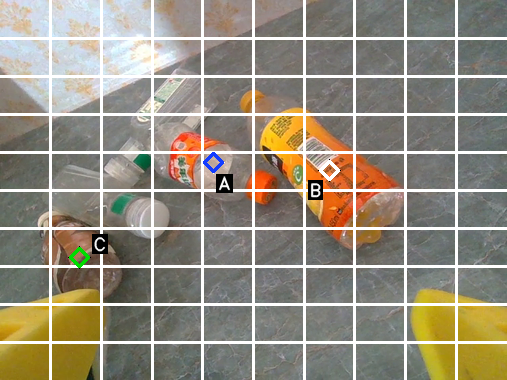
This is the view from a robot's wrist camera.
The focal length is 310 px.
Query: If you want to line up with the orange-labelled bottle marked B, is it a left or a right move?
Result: Right.
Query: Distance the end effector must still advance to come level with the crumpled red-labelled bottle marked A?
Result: 21.4 cm.
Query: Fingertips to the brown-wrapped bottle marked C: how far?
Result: 24.5 cm.
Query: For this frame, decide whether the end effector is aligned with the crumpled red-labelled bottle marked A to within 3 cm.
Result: No.
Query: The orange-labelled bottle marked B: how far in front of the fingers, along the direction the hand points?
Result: 14.5 cm.
